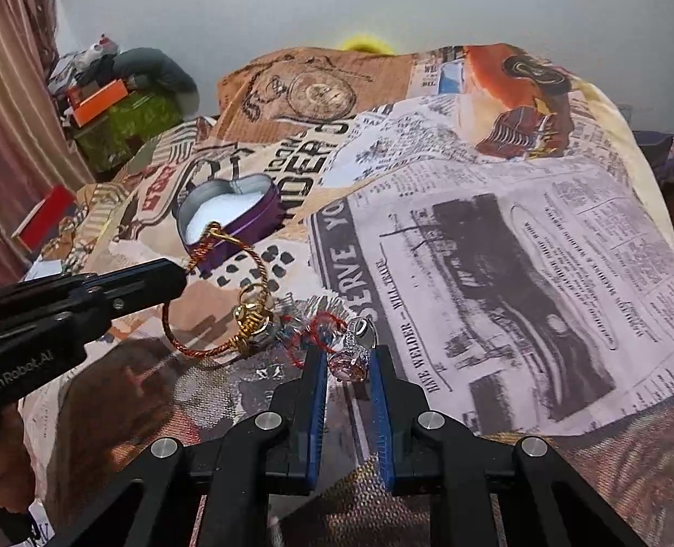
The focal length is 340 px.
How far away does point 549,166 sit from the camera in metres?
0.263

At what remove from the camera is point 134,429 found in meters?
0.129

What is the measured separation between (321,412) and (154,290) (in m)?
0.102

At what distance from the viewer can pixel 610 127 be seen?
1.212ft

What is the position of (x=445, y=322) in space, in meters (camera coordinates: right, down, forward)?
(0.055, 0.025, 0.164)

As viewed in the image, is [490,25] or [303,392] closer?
[303,392]

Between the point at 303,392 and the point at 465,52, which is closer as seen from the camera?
the point at 303,392

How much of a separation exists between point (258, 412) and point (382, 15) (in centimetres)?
145.5

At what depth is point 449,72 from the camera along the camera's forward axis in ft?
1.989

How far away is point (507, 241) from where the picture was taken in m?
0.212

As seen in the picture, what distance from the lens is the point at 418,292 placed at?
0.179m

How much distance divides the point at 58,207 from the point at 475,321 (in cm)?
136.9

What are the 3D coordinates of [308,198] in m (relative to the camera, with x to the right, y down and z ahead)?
(-0.028, -0.071, 0.315)

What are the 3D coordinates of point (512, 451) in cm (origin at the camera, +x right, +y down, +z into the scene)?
(4.2, 4.3, 6.5)

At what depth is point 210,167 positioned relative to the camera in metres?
0.383

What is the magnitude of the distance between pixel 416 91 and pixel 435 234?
0.514 meters

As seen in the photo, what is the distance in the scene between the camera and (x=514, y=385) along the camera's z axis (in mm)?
124

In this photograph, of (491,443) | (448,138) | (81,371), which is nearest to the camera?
(491,443)

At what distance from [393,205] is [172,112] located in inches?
70.78

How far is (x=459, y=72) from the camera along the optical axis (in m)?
0.590

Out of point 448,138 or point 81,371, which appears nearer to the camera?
point 81,371

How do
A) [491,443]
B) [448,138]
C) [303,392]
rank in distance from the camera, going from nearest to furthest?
[491,443]
[303,392]
[448,138]

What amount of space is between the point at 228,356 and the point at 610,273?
25.2 centimetres
